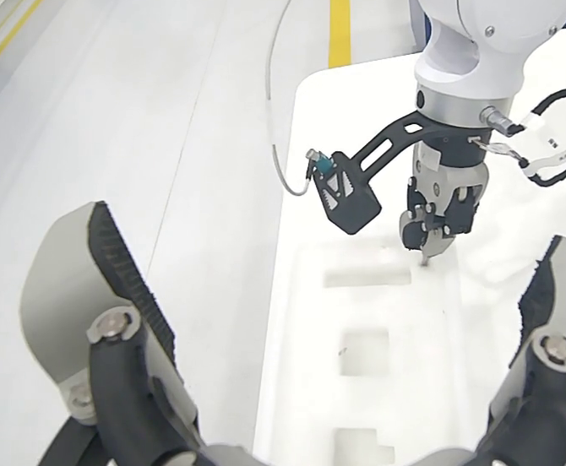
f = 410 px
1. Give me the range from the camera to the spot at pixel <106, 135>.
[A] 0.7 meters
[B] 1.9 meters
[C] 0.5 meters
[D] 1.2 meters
[B]
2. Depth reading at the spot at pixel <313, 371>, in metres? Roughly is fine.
0.4 meters.
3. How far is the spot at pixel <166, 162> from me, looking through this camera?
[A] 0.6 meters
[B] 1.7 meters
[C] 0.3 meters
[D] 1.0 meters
[B]
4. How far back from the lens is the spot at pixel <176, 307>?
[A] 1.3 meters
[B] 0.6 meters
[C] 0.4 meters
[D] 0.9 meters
[A]
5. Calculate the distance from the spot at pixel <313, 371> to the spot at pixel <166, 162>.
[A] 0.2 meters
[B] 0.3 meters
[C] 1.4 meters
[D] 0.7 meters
[C]
